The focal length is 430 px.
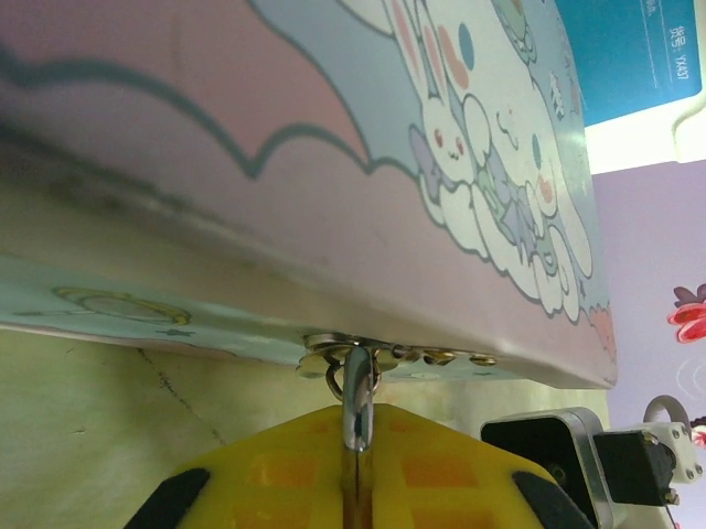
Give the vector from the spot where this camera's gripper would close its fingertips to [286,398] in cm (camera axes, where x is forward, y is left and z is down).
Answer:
(2.9, 2.0, 0.9)

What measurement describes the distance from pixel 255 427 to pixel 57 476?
46 millimetres

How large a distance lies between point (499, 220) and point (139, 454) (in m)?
0.09

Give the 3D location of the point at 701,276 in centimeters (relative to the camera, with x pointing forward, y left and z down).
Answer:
(55.0, -44.6, 1.5)

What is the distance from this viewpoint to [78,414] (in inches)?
3.26

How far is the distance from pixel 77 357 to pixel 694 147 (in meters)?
0.30

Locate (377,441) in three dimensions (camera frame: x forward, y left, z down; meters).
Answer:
(0.073, -0.004, 0.030)

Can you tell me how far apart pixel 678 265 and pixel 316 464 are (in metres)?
0.67

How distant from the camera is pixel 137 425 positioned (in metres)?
0.09

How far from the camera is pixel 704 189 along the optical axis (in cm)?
57.4

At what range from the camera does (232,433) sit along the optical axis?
10.9cm

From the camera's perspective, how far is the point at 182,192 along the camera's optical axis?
0.04 metres

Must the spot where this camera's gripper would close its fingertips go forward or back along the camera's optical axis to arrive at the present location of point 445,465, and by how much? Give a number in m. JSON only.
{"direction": "back", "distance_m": 0.025}

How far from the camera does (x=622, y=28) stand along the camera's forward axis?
0.666 ft

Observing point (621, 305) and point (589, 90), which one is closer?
point (589, 90)

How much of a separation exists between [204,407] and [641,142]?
27.2cm

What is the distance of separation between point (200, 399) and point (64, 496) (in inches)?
1.23

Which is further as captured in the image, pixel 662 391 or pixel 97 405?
pixel 662 391

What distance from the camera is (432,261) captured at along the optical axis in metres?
0.06

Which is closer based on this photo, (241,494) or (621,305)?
(241,494)

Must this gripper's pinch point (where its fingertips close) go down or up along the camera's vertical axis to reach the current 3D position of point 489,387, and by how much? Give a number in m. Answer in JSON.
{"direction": "down", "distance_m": 0.039}

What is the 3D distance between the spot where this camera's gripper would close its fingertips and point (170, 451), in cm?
4.3

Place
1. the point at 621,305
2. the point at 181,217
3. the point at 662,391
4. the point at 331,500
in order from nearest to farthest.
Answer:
the point at 181,217
the point at 331,500
the point at 662,391
the point at 621,305

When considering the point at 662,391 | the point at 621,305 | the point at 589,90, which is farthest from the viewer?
the point at 621,305

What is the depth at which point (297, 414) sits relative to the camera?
0.13m

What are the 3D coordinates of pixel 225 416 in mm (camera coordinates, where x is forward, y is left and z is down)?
(108, 32, 38)

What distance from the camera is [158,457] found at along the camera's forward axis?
0.306 ft
